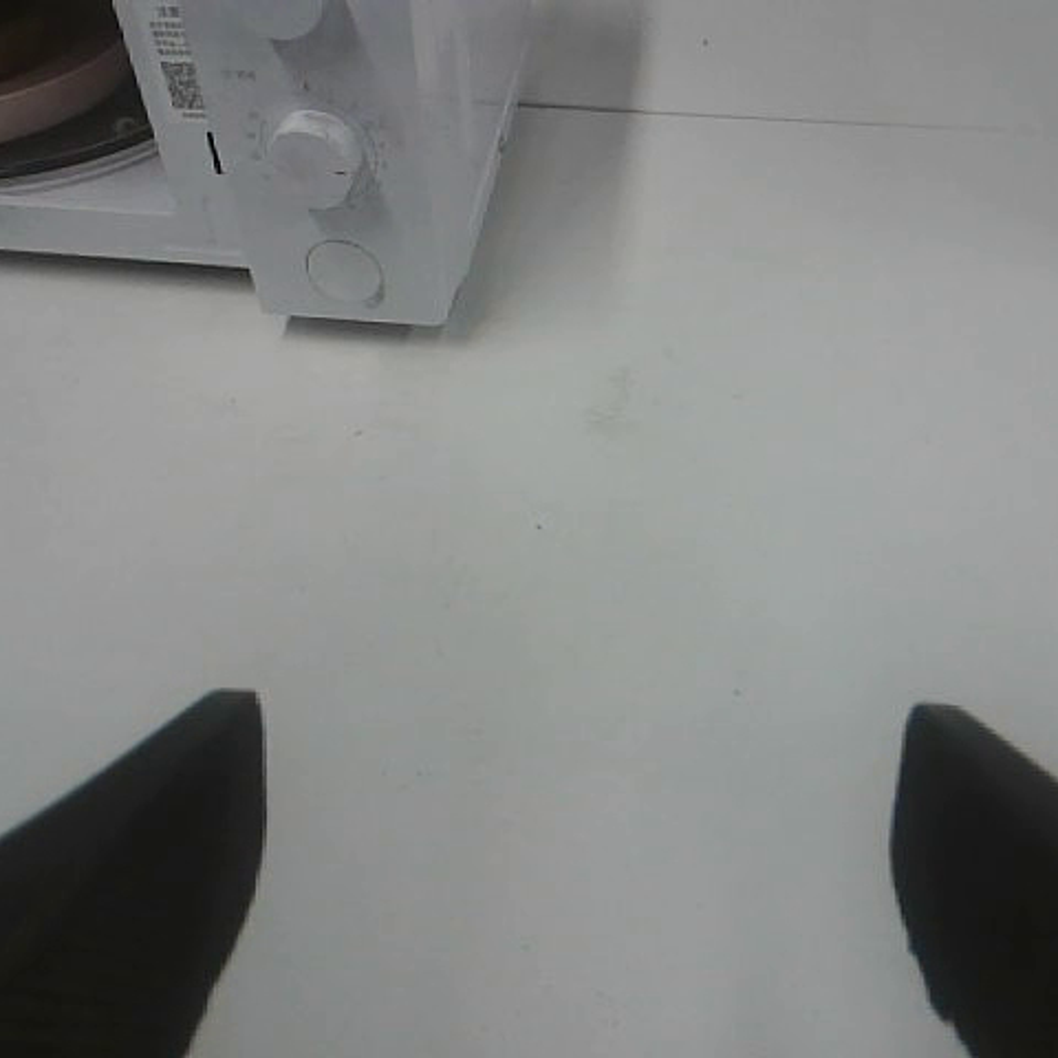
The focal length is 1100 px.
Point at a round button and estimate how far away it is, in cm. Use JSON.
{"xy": [342, 270], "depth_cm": 51.1}
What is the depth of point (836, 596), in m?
0.436
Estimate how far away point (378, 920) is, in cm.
34.9
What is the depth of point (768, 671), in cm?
41.2
